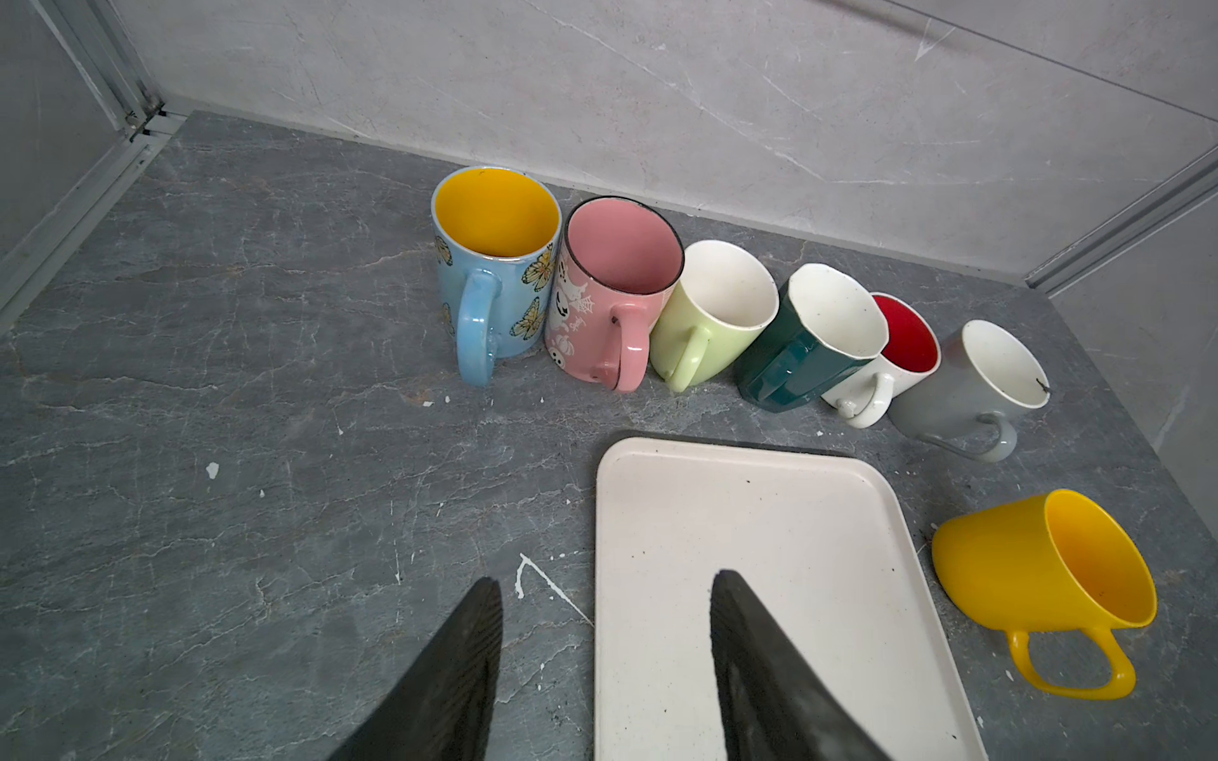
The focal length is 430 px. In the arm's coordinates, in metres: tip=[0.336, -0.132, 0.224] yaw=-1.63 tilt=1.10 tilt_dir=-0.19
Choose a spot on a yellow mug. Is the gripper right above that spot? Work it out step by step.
Yellow mug: pixel (1038, 564)
Where the gripper would land: (521, 657)
Gap right in the picture ~ 0.334 m
Gap up in the picture ~ 0.046 m
Picture right, in the arm's axes = (cos(yaw), sin(yaw)) = (cos(-1.63), sin(-1.63)) = (-0.059, -0.998)
Picture up, in the arm's axes = (-sin(yaw), cos(yaw)) = (0.998, -0.059)
Move = gap right * picture right + gap up * picture up = 0.334 * (-0.059, -0.998) + 0.046 * (0.998, -0.059) = (0.026, -0.336) m
New position = tip + move = (0.336, -0.132) + (0.026, -0.336) = (0.362, -0.468) m
Distance to move = sqrt(0.026**2 + (-0.336)**2) = 0.337 m
Lined up (within 0.02 m)? 0.337 >= 0.02, so no
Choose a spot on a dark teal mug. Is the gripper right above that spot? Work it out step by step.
Dark teal mug: pixel (771, 373)
Where the gripper would land: (521, 657)
Gap right in the picture ~ 0.177 m
Gap up in the picture ~ 0.179 m
Picture right, in the arm's axes = (cos(yaw), sin(yaw)) = (cos(-1.63), sin(-1.63)) = (-0.059, -0.998)
Picture up, in the arm's axes = (-sin(yaw), cos(yaw)) = (0.998, -0.059)
Move = gap right * picture right + gap up * picture up = 0.177 * (-0.059, -0.998) + 0.179 * (0.998, -0.059) = (0.168, -0.187) m
New position = tip + move = (0.336, -0.132) + (0.168, -0.187) = (0.504, -0.319) m
Distance to move = sqrt(0.168**2 + (-0.187)**2) = 0.251 m
Lined up (within 0.02 m)? 0.251 >= 0.02, so no
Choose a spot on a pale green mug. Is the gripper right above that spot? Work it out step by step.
Pale green mug: pixel (700, 321)
Where the gripper would land: (521, 657)
Gap right in the picture ~ 0.097 m
Gap up in the picture ~ 0.185 m
Picture right, in the arm's axes = (cos(yaw), sin(yaw)) = (cos(-1.63), sin(-1.63)) = (-0.059, -0.998)
Picture up, in the arm's axes = (-sin(yaw), cos(yaw)) = (0.998, -0.059)
Move = gap right * picture right + gap up * picture up = 0.097 * (-0.059, -0.998) + 0.185 * (0.998, -0.059) = (0.179, -0.108) m
New position = tip + move = (0.336, -0.132) + (0.179, -0.108) = (0.515, -0.240) m
Distance to move = sqrt(0.179**2 + (-0.108)**2) = 0.209 m
Lined up (within 0.02 m)? 0.209 >= 0.02, so no
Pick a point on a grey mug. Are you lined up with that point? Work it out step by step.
Grey mug: pixel (987, 384)
Where the gripper would land: (521, 657)
Gap right in the picture ~ 0.347 m
Gap up in the picture ~ 0.170 m
Picture right, in the arm's axes = (cos(yaw), sin(yaw)) = (cos(-1.63), sin(-1.63)) = (-0.059, -0.998)
Picture up, in the arm's axes = (-sin(yaw), cos(yaw)) = (0.998, -0.059)
Move = gap right * picture right + gap up * picture up = 0.347 * (-0.059, -0.998) + 0.170 * (0.998, -0.059) = (0.149, -0.356) m
New position = tip + move = (0.336, -0.132) + (0.149, -0.356) = (0.485, -0.488) m
Distance to move = sqrt(0.149**2 + (-0.356)**2) = 0.386 m
Lined up (within 0.02 m)? 0.386 >= 0.02, so no
